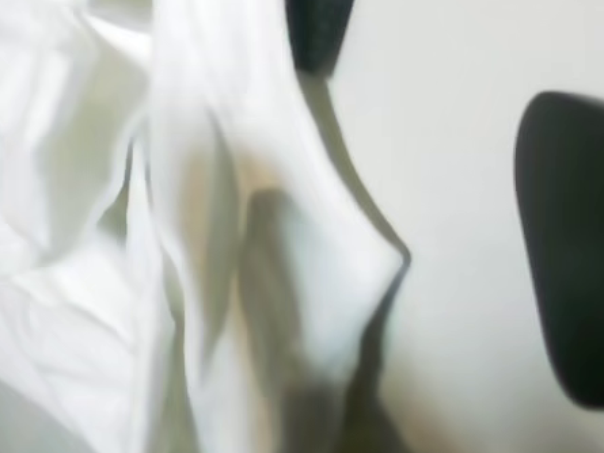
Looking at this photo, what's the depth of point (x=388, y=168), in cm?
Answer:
14.9 cm
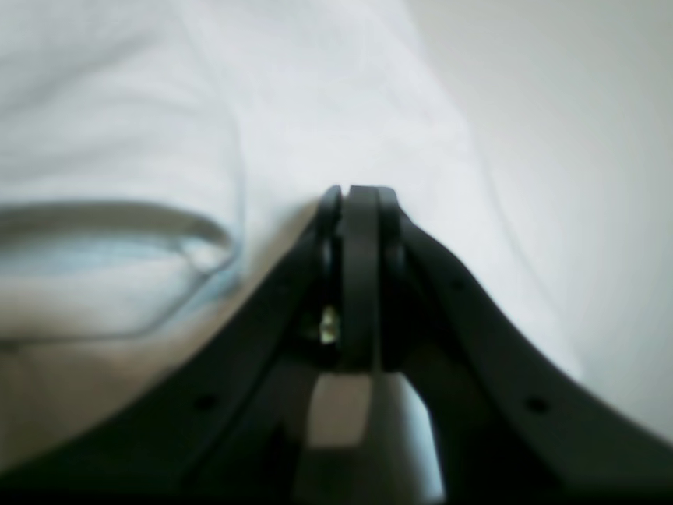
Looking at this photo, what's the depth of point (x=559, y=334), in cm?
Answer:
15.5 cm
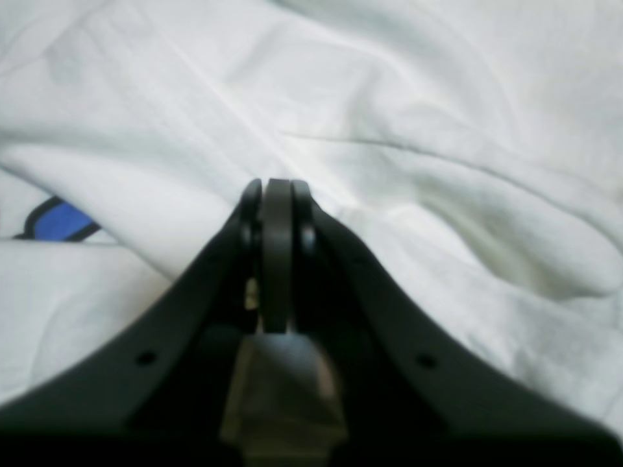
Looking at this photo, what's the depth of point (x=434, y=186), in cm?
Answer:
12.5 cm
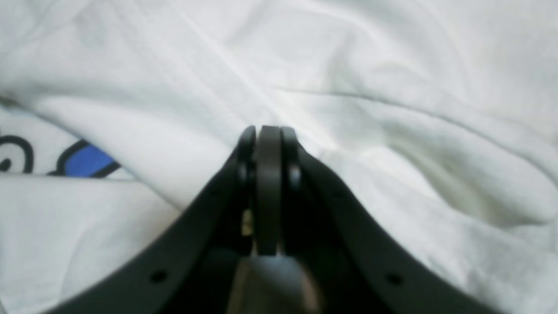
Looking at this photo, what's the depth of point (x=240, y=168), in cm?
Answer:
9.3 cm
